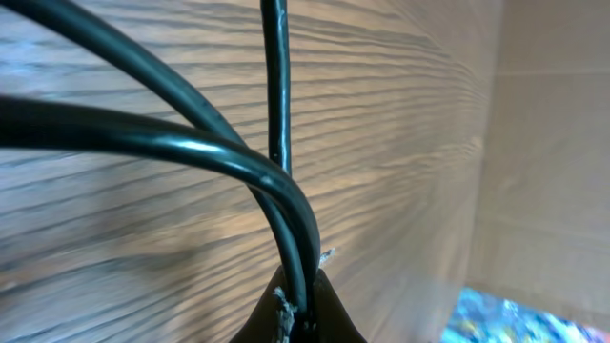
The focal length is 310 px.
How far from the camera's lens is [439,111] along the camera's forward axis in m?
0.39

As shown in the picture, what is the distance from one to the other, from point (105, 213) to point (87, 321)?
3.2cm

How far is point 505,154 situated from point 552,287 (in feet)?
1.15

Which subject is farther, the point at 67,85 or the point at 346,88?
the point at 346,88

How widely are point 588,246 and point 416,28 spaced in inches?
30.10

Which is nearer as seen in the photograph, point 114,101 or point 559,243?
point 114,101

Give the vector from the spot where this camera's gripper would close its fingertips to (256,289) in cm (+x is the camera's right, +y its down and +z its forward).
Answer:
(-2.3, 2.3, 5.6)

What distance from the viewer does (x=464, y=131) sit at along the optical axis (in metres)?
0.55

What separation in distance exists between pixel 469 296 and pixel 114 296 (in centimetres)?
103.6

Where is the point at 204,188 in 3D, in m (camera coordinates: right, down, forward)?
(-0.039, 0.006, 0.118)

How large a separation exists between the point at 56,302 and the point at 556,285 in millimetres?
999

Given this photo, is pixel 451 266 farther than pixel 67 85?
Yes

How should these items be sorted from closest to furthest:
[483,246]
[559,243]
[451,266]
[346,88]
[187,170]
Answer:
[187,170] → [346,88] → [451,266] → [559,243] → [483,246]

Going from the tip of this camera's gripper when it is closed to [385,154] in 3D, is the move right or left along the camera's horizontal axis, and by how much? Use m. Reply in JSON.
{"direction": "right", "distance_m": 0.068}

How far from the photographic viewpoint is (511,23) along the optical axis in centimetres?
75.3

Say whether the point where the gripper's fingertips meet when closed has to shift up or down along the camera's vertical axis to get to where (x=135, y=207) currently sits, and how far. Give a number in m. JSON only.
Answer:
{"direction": "up", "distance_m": 0.023}

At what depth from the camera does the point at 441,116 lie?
0.40 meters

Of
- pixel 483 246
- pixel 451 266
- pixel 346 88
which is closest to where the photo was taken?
pixel 346 88

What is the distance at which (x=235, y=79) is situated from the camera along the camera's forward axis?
0.404 feet

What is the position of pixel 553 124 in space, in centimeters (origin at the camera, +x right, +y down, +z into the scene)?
(58.5, -11.3, 72.4)

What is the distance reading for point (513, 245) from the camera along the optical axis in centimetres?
80.3

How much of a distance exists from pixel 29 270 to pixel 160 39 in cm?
7.4

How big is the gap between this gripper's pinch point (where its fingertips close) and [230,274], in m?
0.05

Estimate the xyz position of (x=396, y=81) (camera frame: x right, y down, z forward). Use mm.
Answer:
(77, -77, 262)

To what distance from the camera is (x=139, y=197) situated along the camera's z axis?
9.8cm

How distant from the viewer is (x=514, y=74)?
2.494 feet

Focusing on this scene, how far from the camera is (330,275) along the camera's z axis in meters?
0.21
